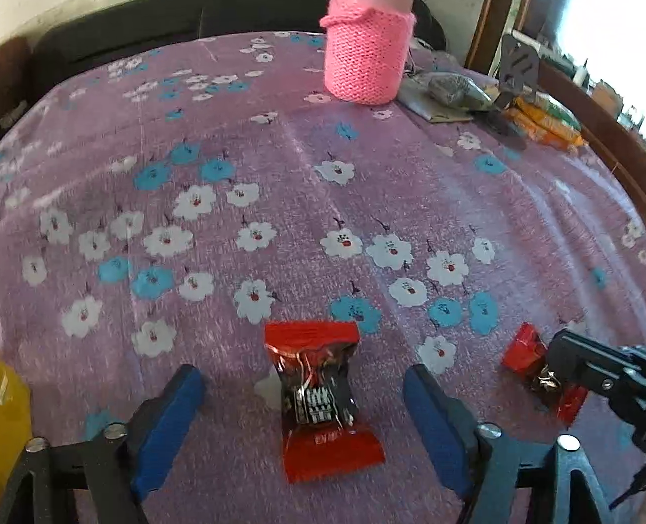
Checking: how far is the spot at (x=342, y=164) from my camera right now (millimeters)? 196
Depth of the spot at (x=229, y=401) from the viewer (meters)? 0.109
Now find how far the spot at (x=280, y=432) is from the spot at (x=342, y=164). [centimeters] 16.2
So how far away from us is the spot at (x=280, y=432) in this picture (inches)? 4.1
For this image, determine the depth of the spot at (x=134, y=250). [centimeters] 14.2
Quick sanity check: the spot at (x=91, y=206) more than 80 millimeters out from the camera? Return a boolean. true
